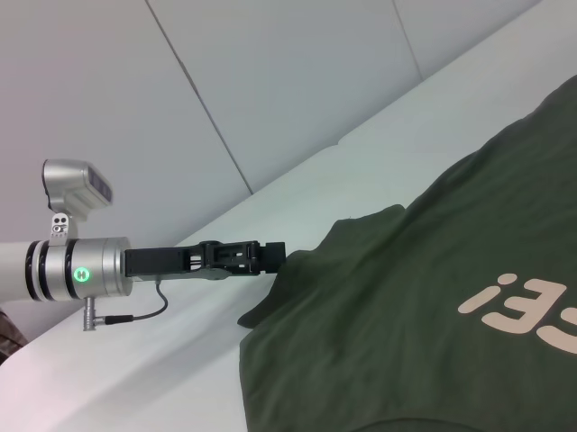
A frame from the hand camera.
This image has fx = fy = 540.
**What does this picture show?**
A robot arm with a black gripper reaches the edge of a dark green garment with pale lettering, spread on a white surface.

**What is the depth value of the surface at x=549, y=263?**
38.8 cm

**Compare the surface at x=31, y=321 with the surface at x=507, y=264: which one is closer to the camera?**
The surface at x=507, y=264

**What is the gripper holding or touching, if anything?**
The edge of the dark green fabric

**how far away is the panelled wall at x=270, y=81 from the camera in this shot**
88.1 cm

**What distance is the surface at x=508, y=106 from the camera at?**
69.6 cm

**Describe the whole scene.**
A dark green garment with pale lettering lies on a white surface, filling much of the right side of the view. A silver and white robot arm with a black gripper and a small device mounted on top comes in from the left and meets the edge of the fabric. Behind the surface is a plain light grey wall with visible panel seams.

